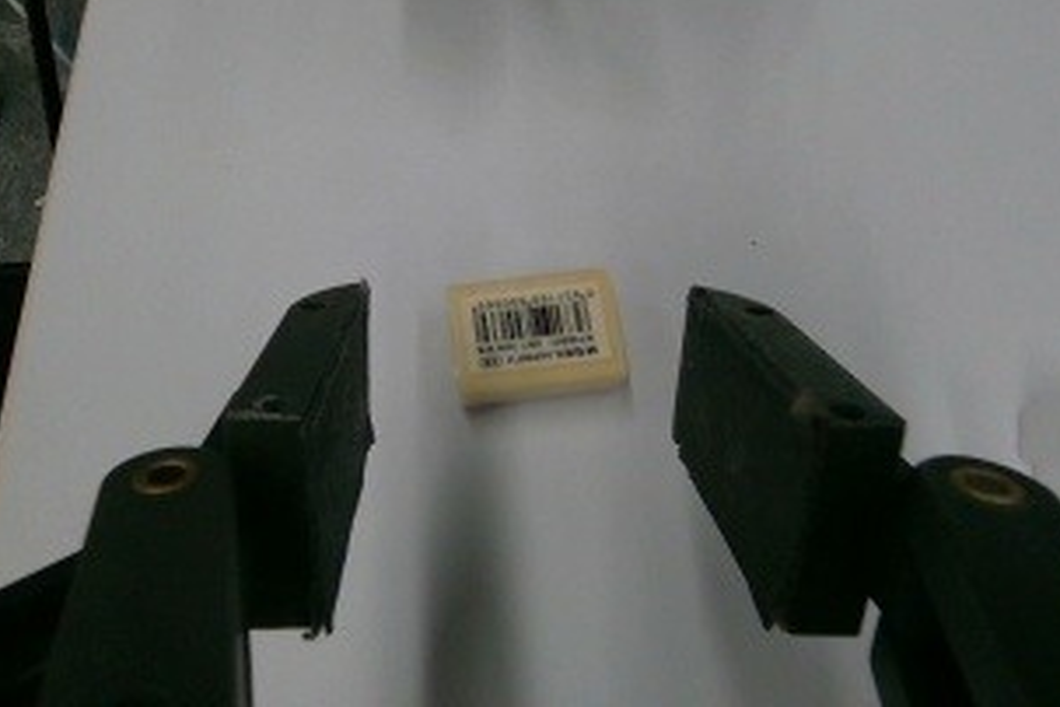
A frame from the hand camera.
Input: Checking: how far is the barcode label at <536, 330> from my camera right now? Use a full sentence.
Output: The barcode label at <536, 330> appears at a camera distance of 0.15 m.
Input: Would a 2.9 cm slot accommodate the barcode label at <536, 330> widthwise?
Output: yes
